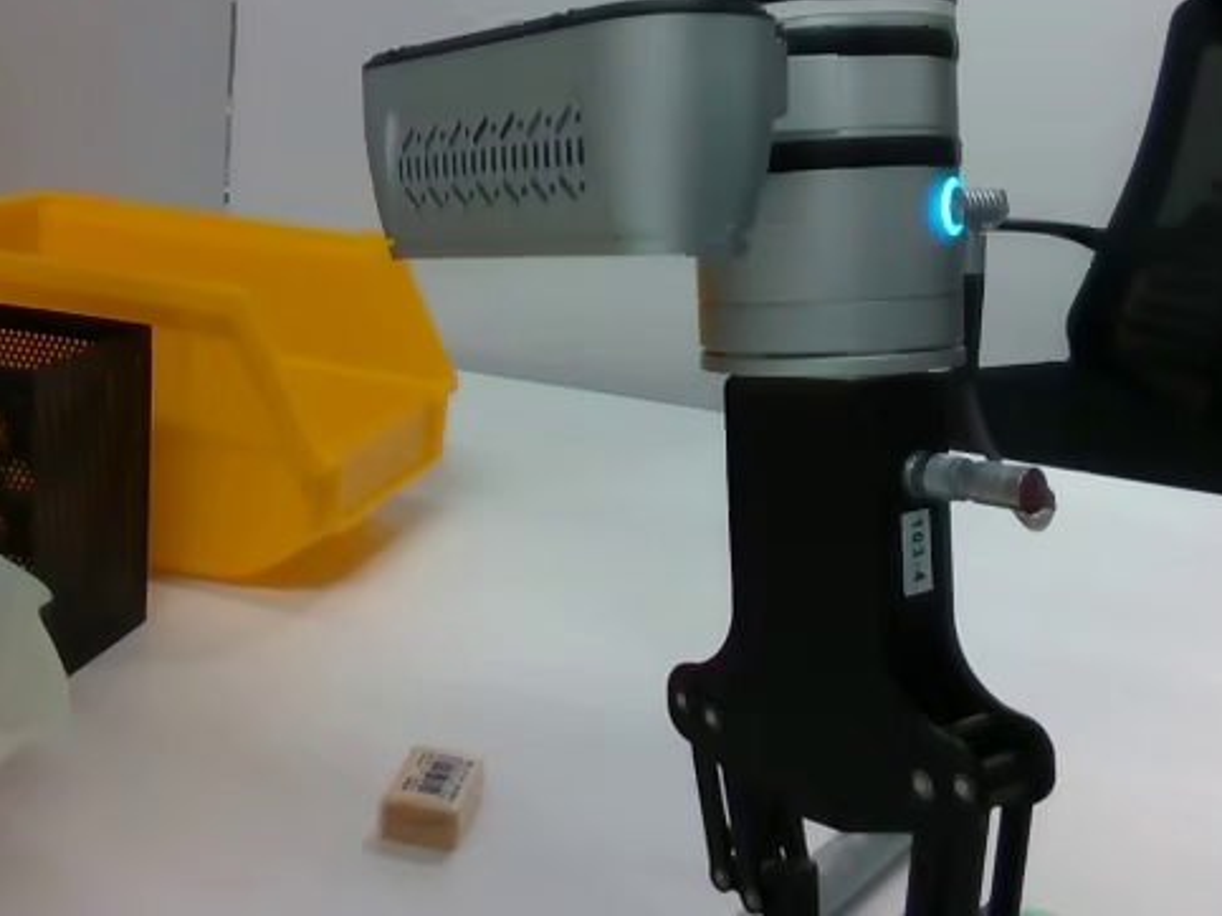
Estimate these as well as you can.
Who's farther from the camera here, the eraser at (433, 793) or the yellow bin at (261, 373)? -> yellow bin
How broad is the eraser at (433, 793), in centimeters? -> 2.4
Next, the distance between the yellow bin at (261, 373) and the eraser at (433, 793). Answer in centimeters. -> 17.9
